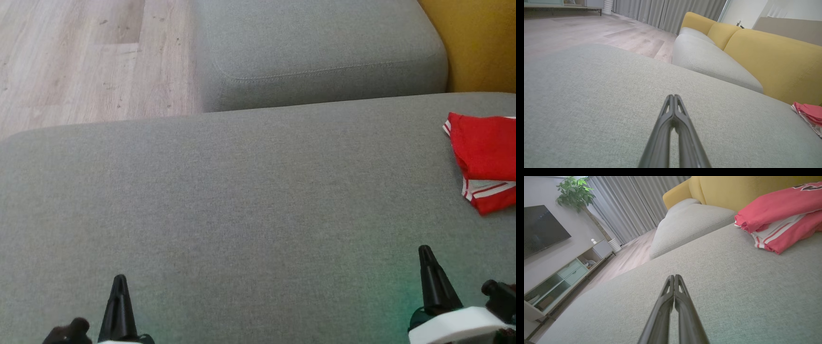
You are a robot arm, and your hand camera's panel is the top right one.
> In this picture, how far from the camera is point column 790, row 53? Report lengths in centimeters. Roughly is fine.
66
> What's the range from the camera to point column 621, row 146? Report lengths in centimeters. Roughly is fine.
14
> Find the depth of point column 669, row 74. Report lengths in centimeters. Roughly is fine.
33
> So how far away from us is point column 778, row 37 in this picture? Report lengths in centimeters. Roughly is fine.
82
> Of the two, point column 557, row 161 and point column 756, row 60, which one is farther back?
point column 756, row 60
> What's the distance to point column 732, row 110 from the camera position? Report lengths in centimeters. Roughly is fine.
27
